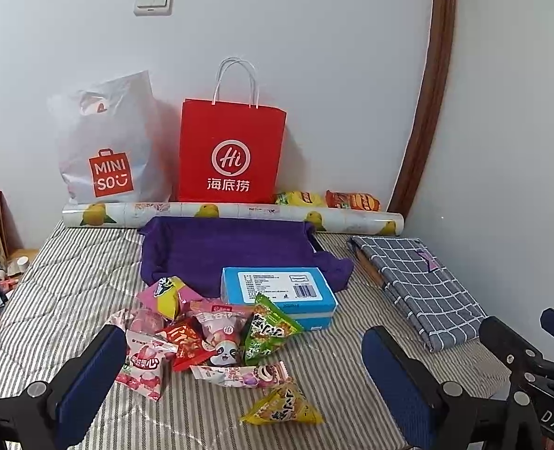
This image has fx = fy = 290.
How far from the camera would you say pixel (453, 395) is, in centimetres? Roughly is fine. Somewhere near 6 cm.
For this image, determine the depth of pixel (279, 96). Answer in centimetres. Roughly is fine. 68 cm or so.
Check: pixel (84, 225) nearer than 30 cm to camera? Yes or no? No
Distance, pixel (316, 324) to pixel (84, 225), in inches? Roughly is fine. My estimate is 20 in.
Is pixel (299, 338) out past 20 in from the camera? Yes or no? No
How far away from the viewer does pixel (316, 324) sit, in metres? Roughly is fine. Roughly 0.41 m from the viewpoint.
